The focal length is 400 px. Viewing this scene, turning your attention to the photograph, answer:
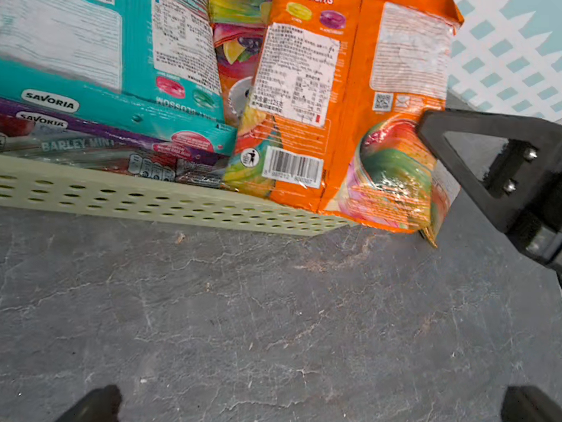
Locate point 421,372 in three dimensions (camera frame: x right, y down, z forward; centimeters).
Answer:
(14.8, 15.6, 41.2)

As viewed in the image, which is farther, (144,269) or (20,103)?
(144,269)

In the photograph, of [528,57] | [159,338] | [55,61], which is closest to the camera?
[55,61]

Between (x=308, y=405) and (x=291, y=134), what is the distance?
0.204 meters

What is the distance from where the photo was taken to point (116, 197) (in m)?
0.233

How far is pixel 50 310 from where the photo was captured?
0.795ft

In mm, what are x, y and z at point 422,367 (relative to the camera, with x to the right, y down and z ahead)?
(151, 152, 416)

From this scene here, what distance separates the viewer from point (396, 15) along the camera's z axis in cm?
25.9

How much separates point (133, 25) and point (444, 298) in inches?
16.66

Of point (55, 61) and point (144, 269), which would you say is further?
point (144, 269)

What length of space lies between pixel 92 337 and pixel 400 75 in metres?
0.245

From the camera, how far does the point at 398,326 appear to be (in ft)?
1.350

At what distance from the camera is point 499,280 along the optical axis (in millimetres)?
567

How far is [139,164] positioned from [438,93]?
201 mm

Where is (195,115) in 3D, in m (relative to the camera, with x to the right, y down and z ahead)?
(-0.053, -0.057, 0.253)

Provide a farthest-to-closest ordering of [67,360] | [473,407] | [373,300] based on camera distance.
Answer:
1. [473,407]
2. [373,300]
3. [67,360]

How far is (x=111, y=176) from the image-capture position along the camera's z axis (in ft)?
0.661

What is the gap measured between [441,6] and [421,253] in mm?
284

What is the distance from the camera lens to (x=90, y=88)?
21.1 cm

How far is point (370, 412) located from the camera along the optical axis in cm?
35.9

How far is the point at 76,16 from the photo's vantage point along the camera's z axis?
221mm

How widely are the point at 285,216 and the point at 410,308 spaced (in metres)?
0.215

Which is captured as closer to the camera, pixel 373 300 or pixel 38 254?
pixel 38 254
